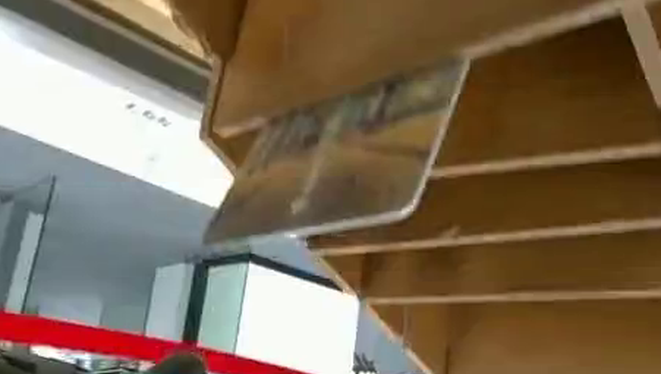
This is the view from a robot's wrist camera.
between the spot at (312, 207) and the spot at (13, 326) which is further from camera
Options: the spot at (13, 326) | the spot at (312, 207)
the spot at (13, 326)
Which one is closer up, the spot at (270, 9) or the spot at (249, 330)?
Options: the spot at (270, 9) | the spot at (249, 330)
the spot at (270, 9)
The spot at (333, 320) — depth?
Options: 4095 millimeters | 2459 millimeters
4095 millimeters
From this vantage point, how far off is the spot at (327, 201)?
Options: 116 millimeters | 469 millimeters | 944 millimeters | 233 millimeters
116 millimeters
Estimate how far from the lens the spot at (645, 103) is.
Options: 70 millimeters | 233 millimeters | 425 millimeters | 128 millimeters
128 millimeters
